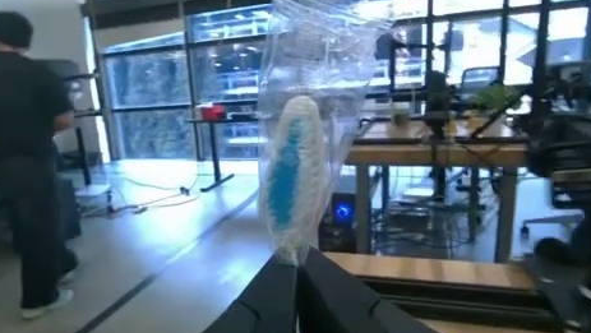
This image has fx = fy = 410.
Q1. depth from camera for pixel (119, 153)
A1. ~5.37m

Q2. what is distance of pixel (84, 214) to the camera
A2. ~3.82m

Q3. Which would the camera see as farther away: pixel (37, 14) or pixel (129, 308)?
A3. pixel (37, 14)

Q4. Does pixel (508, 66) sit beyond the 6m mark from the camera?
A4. no

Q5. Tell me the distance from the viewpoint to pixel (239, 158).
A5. ~4.92m

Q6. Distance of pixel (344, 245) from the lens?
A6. ~2.35m

